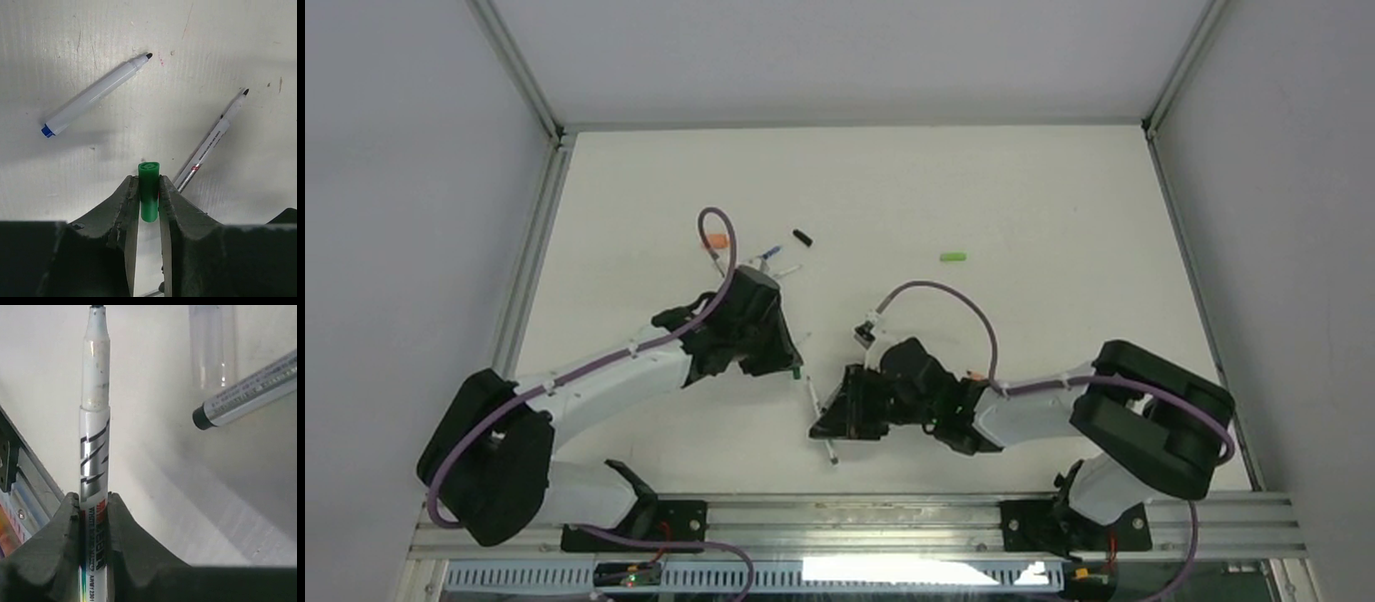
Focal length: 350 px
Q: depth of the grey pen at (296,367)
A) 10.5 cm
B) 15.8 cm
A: A
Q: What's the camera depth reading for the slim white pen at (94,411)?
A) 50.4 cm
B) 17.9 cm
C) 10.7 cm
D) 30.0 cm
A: C
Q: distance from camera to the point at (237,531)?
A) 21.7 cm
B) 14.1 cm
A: B
